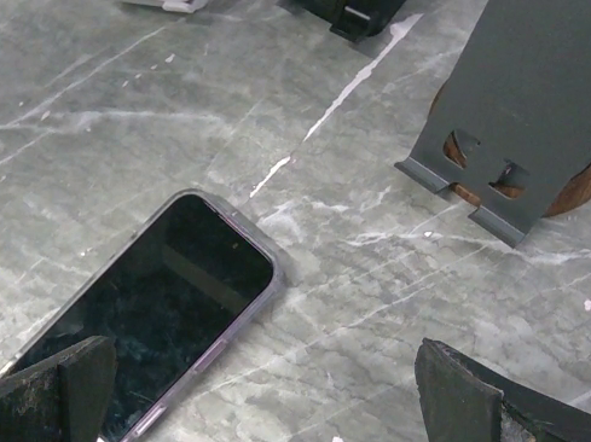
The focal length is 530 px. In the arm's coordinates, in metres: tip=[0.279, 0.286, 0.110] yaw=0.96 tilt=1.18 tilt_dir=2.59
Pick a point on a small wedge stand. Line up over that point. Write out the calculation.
Small wedge stand: at (561, 59)
Spot straight below the gripper: (303, 392)
Error right in the image: about 0.109 m
Error up in the image: about 0.119 m
Image right, in the arm's axes = (cos(yaw), sin(yaw)) = (cos(0.96), sin(0.96)) = (0.574, 0.819)
Image up, in the arm's axes = (-sin(yaw), cos(yaw)) = (-0.819, 0.574)
Move = error right * image right + error up * image up = 0.109 * (0.574, 0.819) + 0.119 * (-0.819, 0.574) = (-0.035, 0.158) m
New position = tip + move = (0.279, 0.286) + (-0.035, 0.158) = (0.244, 0.444) m
Distance to move = sqrt((-0.035)^2 + 0.158^2) = 0.162 m
Lined up before moving (within 0.02 m)? 0.162 >= 0.02, so no
